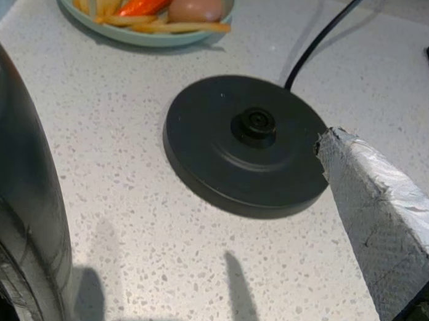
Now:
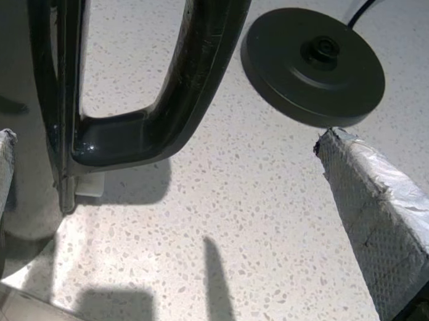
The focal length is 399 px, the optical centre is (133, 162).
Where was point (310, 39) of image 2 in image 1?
[240, 112]
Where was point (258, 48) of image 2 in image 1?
[181, 131]
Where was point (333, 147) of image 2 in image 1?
on the gripper
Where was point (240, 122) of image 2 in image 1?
[166, 229]
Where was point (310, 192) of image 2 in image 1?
[261, 312]
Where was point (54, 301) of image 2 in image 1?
out of view
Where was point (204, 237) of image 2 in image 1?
out of view
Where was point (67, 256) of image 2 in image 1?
out of view
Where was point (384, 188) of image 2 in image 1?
on the gripper
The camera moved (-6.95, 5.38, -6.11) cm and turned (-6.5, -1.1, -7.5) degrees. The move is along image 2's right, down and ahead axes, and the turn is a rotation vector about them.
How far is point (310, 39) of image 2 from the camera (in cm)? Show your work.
Same point in image 1: (240, 112)
Lens distortion: small
Corrected for the turn = (240, 112) rotated by (6.5, 1.1, 7.5) degrees = (259, 80)
Shift in x = 259 - 310 = -51 px
Pixels from centre = 259 - 133 = 126 px
Depth = (focal length * move right - pixels from centre * move ahead) / shift = (399 * (-6.95) - 126 * (-6.11)) / (-51) = (-2773.05 - (-769.86)) / (-51) = -2003.19 / (-51) = 39.3 cm
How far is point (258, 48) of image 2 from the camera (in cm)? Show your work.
Same point in image 1: (181, 131)
Lens distortion: small
Corrected for the turn = (181, 131) rotated by (6.5, 1.1, 7.5) degrees = (196, 92)
Shift in x = 196 - 258 = -62 px
Pixels from centre = 196 - 133 = 63 px
Depth = (focal length * move right - pixels from centre * move ahead) / shift = (399 * (-6.95) - 63 * (-6.11)) / (-62) = (-2773.05 - (-384.93)) / (-62) = -2388.12 / (-62) = 38.5 cm
